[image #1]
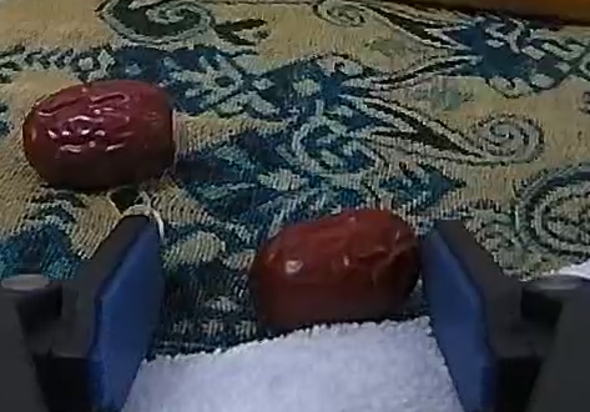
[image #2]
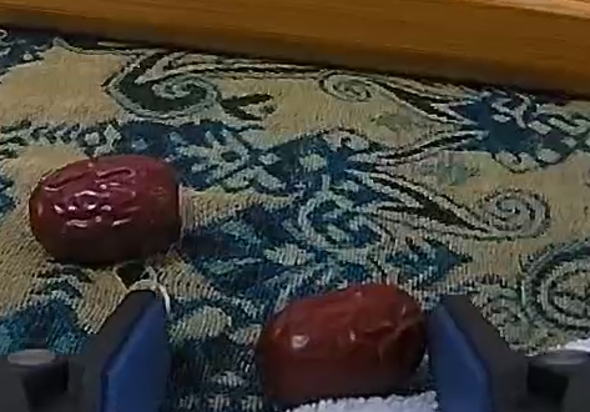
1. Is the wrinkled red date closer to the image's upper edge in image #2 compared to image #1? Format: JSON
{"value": "no"}
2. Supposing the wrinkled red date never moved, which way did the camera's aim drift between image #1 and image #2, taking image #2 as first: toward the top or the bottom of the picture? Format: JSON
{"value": "the bottom"}
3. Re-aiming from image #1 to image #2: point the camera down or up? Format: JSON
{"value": "up"}
